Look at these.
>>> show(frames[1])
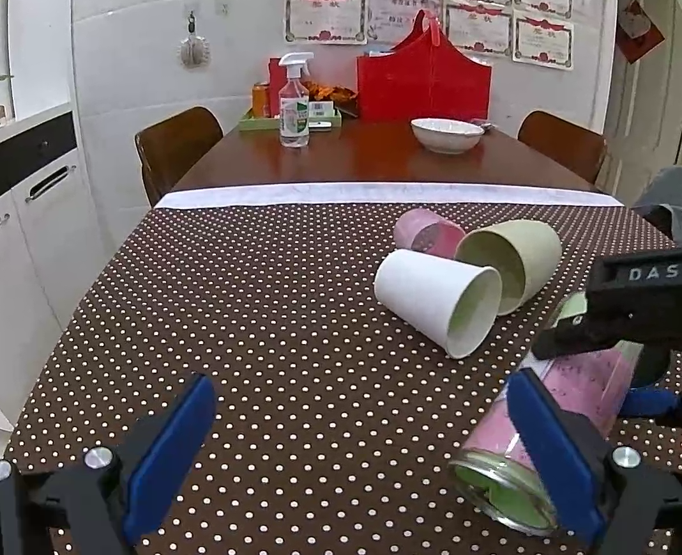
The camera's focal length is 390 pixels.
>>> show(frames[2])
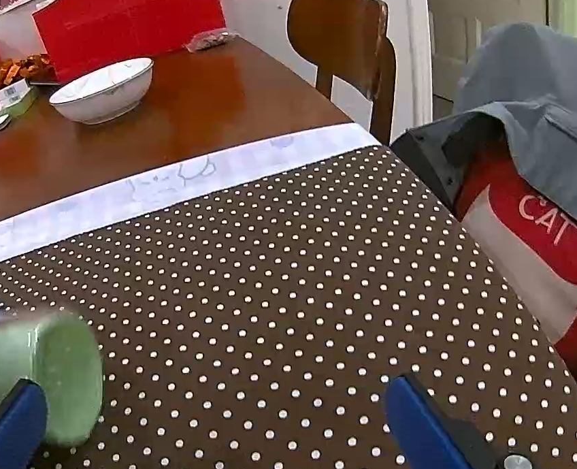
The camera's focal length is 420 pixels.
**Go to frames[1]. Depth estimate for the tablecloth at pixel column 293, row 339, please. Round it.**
I'd estimate 32 cm.

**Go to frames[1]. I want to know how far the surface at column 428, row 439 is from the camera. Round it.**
24 cm, roughly.

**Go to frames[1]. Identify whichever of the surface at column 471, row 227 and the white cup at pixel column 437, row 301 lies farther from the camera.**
Probably the surface at column 471, row 227.

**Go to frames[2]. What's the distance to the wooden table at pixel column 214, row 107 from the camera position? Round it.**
It's 52 cm away.

